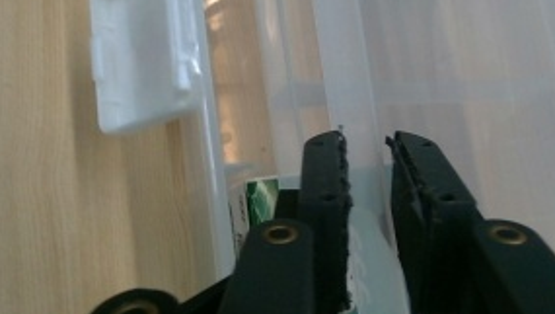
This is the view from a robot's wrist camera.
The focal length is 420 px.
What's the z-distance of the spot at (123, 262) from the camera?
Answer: About 0.227m.
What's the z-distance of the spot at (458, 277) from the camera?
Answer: About 0.070m.
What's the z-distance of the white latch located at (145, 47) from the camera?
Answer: About 0.184m.
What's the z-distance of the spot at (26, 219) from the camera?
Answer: About 0.217m.
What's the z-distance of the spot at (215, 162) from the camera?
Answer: About 0.150m.
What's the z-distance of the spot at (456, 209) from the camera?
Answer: About 0.070m.
